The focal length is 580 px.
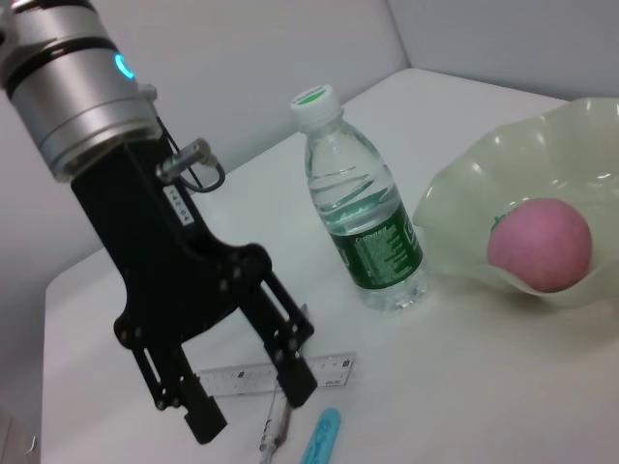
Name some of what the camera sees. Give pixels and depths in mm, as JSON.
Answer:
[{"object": "peach", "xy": [540, 245], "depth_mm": 373}, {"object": "upright bottle", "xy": [362, 217], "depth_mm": 407}]

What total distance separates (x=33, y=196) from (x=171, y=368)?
564 millimetres

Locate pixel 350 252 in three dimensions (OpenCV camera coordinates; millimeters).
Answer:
(25, 14, 425)

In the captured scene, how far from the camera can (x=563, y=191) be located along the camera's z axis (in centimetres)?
47.5

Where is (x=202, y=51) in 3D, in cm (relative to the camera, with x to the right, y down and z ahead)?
(-15.1, -24.3, 78.6)

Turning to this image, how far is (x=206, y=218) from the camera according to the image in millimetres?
739

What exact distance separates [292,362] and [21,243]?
2.012 ft

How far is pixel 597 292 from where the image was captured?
35.8 cm

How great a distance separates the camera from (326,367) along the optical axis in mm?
433

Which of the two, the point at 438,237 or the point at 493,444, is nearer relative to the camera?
the point at 493,444

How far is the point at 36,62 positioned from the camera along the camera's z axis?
10.51 inches

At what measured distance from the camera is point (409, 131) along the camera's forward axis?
69.7cm

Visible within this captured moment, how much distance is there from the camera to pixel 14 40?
0.266 m

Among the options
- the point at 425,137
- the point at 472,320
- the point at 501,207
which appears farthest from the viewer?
the point at 425,137

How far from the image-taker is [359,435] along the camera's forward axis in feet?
1.236

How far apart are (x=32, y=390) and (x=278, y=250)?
501mm

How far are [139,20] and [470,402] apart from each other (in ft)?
2.047

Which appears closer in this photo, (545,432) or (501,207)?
(545,432)
